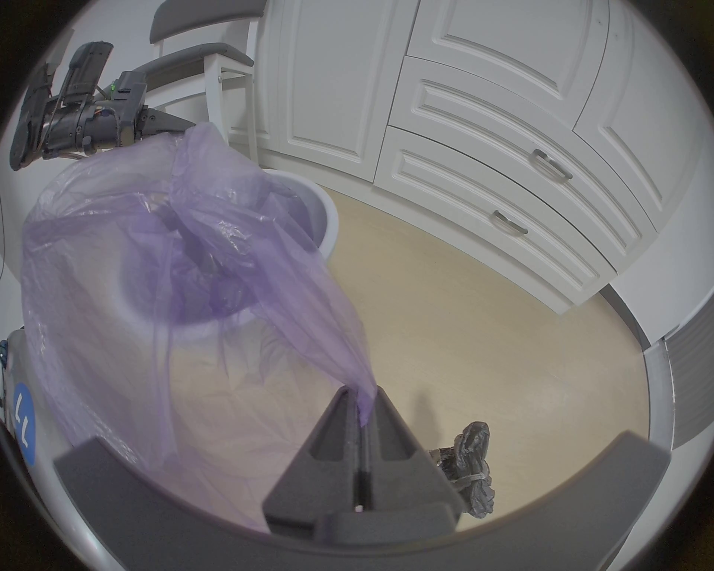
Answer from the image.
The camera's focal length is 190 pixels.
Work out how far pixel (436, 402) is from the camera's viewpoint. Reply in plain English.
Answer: Somewhere near 30.6 cm.
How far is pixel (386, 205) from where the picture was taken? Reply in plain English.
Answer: Roughly 59.2 cm from the viewpoint.
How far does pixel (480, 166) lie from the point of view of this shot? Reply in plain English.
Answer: It's 36.7 cm away.
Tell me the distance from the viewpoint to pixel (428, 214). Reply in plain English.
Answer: The camera is 54.0 cm from pixel (428, 214).
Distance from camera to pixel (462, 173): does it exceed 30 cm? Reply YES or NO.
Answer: YES
